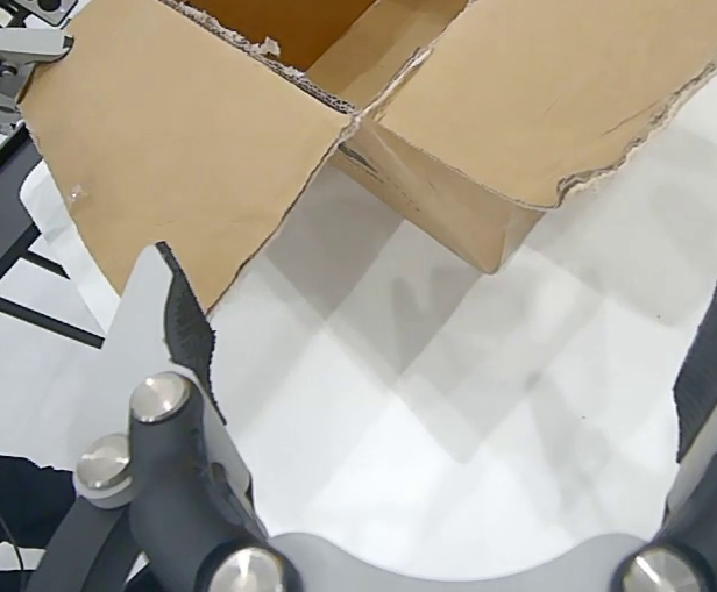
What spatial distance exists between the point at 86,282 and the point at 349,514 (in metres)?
0.34

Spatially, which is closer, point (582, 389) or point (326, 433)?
point (582, 389)

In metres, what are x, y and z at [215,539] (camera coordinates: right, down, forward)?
(-0.017, 0.029, 0.077)

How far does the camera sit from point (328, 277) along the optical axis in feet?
1.39

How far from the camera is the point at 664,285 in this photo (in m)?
0.29

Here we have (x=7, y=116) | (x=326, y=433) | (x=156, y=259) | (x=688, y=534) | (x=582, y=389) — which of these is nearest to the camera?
(x=688, y=534)

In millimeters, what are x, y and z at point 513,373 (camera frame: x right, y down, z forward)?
(85, 49, 325)

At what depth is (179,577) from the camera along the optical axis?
7.5 cm

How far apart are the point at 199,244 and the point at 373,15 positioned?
36.6 centimetres

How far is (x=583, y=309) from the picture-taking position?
12.29 inches

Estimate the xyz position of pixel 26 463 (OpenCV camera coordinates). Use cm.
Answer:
(-59.1, 29.7, 119.4)

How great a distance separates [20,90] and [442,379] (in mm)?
368

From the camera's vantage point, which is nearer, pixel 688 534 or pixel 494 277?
pixel 688 534

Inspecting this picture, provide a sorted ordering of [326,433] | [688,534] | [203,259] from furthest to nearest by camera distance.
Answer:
[326,433], [203,259], [688,534]

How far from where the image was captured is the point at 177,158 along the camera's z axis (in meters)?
0.28

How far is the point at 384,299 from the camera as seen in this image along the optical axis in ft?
1.29

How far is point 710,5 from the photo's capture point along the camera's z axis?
5.93 inches

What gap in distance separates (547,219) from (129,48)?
0.28 metres

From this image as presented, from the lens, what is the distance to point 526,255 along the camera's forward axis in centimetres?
34.3

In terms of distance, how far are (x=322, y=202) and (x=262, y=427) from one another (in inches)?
6.46

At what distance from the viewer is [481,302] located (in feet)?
1.15

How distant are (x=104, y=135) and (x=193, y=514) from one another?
0.29 m
